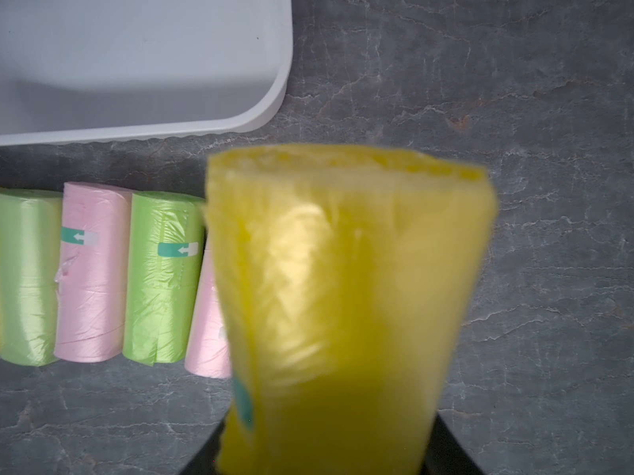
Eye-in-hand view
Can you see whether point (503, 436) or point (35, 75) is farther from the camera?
Point (503, 436) is deeper.
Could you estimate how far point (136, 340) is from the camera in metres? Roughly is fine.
About 0.22 m.
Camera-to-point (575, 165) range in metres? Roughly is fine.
0.24 m.
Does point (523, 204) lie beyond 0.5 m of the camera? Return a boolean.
false
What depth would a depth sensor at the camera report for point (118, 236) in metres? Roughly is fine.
Estimated at 0.21 m.
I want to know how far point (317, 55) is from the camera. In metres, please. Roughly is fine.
The depth is 0.22 m.
